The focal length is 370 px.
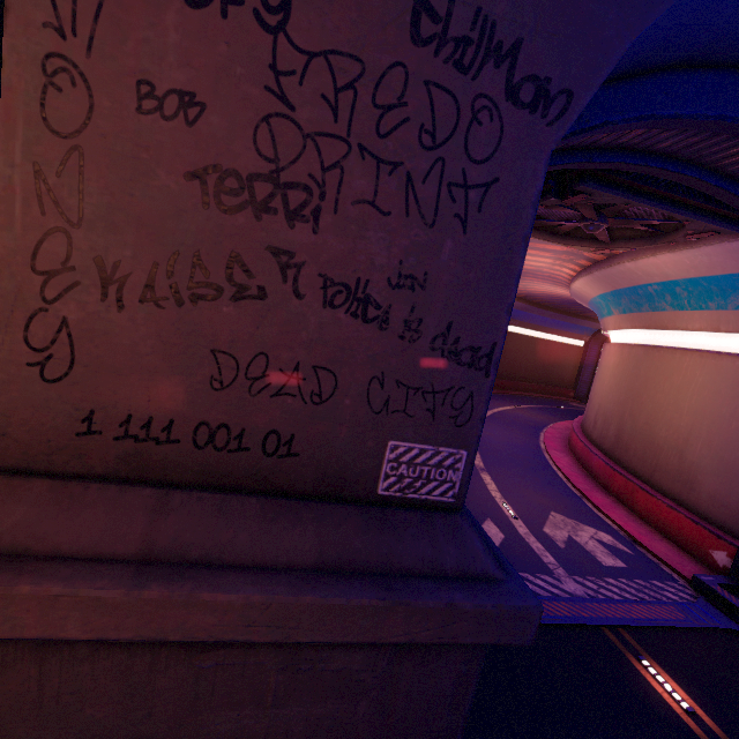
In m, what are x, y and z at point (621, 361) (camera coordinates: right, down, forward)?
(14.58, -0.43, 21.36)

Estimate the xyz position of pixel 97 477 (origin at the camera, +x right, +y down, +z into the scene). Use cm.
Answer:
(-254, 101, 345)

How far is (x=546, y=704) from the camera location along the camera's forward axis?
7082 mm

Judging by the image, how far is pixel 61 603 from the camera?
2.86 meters

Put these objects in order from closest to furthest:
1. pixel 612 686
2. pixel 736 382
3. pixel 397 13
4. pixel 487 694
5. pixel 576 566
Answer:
pixel 397 13, pixel 487 694, pixel 612 686, pixel 576 566, pixel 736 382

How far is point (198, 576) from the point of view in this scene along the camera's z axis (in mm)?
3180

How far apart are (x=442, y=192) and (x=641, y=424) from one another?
19797mm

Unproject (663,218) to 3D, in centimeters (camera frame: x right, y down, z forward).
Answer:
(990, -508, 1245)

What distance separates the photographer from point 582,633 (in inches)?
357

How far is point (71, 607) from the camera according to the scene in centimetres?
288

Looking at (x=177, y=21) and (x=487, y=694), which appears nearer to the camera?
(x=177, y=21)

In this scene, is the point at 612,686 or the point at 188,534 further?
the point at 612,686

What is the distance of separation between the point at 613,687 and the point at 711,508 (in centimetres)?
996

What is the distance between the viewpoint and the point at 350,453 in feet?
12.5

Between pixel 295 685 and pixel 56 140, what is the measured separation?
5.30 metres

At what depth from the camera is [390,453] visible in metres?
3.88

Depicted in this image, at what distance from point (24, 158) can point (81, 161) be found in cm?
40

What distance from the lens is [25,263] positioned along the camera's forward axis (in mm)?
3023

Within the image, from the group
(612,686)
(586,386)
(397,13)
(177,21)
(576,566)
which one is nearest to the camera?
(177,21)

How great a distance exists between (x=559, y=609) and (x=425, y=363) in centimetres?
970

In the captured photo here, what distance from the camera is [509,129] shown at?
137 inches

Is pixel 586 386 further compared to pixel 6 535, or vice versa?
pixel 586 386

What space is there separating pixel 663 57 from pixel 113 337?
8.49 meters
